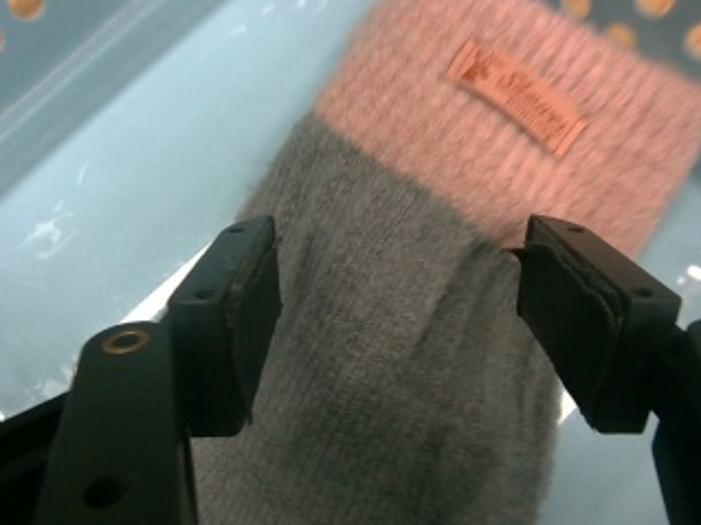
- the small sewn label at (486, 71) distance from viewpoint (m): 0.130
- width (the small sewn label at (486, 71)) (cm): 1.3
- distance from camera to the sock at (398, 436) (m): 0.112
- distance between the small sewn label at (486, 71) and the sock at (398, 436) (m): 0.098
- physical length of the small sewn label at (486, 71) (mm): 39
